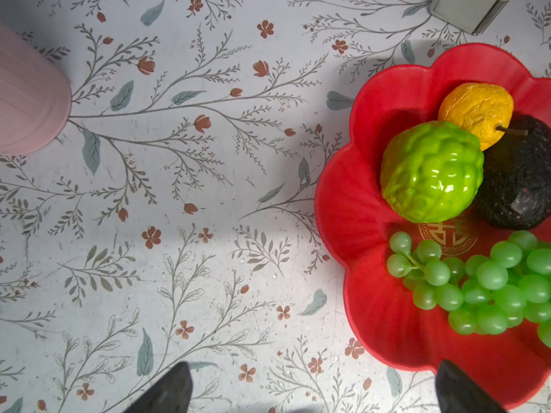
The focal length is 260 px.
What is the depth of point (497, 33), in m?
0.269
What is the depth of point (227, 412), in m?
0.213
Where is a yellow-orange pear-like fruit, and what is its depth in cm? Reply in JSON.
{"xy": [476, 109], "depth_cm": 19.2}
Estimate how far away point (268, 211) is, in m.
0.234
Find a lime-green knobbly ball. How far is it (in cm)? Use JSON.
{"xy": [432, 170], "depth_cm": 17.4}
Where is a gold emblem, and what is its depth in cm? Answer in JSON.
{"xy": [447, 236], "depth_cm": 23.8}
